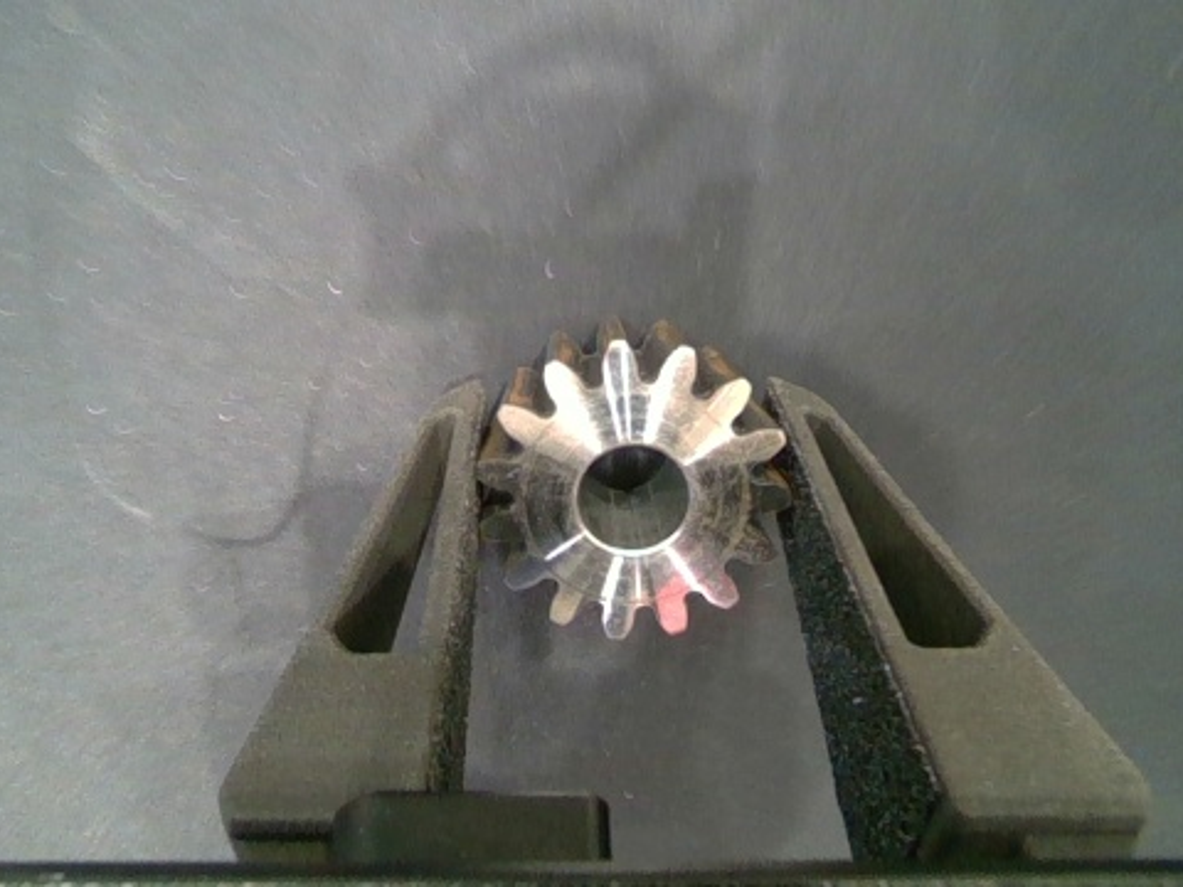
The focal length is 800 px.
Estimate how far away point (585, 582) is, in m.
0.107
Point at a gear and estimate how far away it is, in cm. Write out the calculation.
Position in the image: (632, 476)
Opposite edges: (627, 340), (638, 606)
Apparent size = √((638 - 627)² + (606 - 340)²) = 266 px
Real size ≈ 3.5 cm
Depth = focal length · real size / apparent size = 800 · 3.5 / 266 = 10.5 cm
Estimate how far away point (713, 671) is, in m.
0.143
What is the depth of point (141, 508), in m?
0.137
